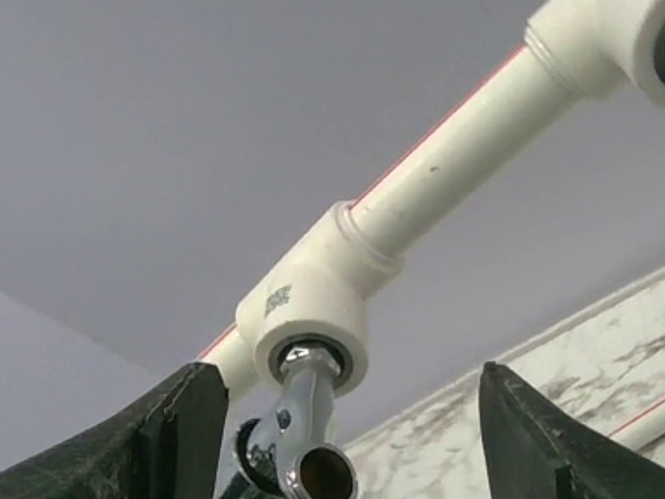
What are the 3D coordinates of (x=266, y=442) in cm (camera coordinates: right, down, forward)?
(-1.9, 5.5, 19.3)

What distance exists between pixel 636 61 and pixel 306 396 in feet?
0.41

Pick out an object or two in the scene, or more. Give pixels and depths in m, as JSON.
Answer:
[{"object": "grey metal faucet", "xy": [297, 456], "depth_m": 0.183}]

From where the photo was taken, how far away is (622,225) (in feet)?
2.12

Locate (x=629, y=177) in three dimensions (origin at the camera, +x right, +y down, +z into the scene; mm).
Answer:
(270, -66, 612)

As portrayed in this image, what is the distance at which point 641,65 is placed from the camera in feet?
0.53

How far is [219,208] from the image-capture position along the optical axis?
28.47 inches

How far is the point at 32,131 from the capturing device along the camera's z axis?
2.298 ft

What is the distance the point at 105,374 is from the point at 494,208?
55.1cm

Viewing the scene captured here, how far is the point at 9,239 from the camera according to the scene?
81.1 centimetres

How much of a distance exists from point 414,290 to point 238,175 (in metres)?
0.23

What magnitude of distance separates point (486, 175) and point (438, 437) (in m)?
0.63

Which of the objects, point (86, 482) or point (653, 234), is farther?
point (653, 234)

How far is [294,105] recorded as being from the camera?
0.63 m

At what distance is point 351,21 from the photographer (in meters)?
0.56

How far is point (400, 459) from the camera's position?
824mm

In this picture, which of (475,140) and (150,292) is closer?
(475,140)

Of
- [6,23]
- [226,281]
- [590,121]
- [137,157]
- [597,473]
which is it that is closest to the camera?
[597,473]
